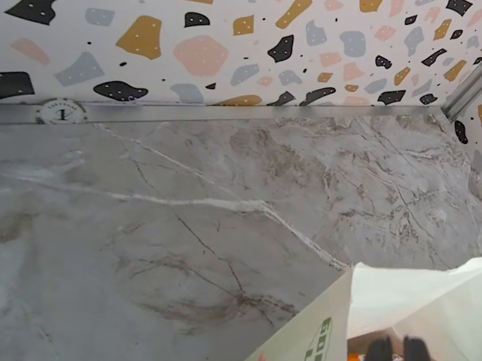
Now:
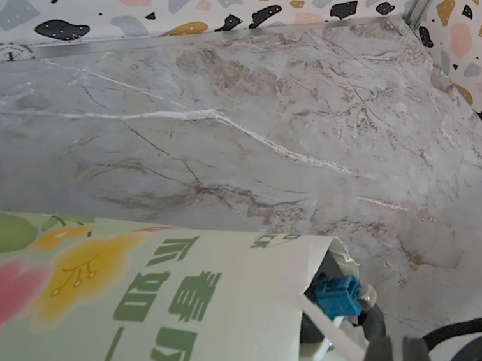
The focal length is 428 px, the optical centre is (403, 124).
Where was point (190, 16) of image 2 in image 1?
[248, 89]
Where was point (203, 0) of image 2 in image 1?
[266, 76]
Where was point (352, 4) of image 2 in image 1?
[400, 93]
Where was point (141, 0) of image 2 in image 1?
[208, 71]
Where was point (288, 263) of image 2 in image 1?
out of view
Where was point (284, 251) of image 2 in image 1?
out of view
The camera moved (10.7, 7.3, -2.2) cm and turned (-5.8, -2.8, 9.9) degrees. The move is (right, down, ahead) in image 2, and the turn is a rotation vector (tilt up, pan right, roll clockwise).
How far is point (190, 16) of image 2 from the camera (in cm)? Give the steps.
Same point in image 1: (248, 89)
Lens distortion: small, but non-square pixels can throw off triangulation
Depth ≈ 58.4 cm
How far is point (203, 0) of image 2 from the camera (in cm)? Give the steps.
Same point in image 1: (266, 76)
Lens distortion: small, but non-square pixels can throw off triangulation
Depth ≈ 57.9 cm
